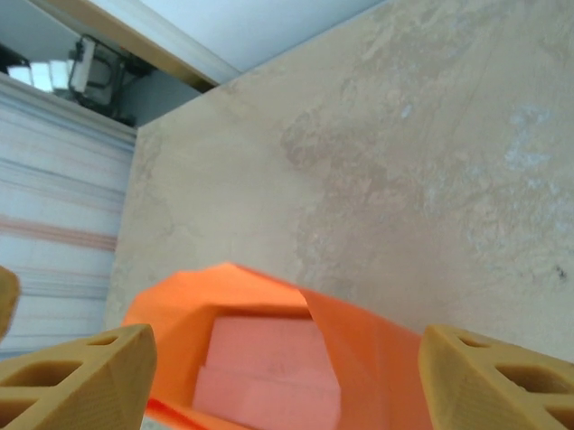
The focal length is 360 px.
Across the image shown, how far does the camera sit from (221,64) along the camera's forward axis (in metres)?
0.667

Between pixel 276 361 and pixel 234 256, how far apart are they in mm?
281

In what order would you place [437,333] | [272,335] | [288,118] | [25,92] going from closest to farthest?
[437,333]
[272,335]
[288,118]
[25,92]

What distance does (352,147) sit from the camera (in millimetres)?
414

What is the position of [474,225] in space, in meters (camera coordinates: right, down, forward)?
(0.164, 0.009, 0.311)

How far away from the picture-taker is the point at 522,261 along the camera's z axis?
0.926 ft

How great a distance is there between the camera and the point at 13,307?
0.793ft

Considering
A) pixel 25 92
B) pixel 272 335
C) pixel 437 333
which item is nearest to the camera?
pixel 437 333

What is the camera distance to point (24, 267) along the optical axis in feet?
2.146

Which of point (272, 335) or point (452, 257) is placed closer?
point (272, 335)

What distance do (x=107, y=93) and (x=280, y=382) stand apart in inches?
119.46

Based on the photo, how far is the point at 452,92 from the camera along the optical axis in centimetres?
35.2

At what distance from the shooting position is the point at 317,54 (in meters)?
0.489

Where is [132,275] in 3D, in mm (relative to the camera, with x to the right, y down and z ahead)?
(-295, 115, 677)

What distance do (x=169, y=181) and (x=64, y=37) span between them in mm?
2785

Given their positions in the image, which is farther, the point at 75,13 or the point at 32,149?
the point at 32,149

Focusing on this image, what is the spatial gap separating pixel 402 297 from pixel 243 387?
17.3cm

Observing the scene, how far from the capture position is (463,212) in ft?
1.050

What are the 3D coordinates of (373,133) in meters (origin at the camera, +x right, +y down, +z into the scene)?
(0.098, -0.092, 0.401)

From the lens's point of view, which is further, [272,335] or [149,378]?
[272,335]

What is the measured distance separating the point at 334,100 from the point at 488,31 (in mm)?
177

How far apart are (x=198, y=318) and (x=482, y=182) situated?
0.268 meters

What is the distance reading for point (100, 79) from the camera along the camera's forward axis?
8.818 feet
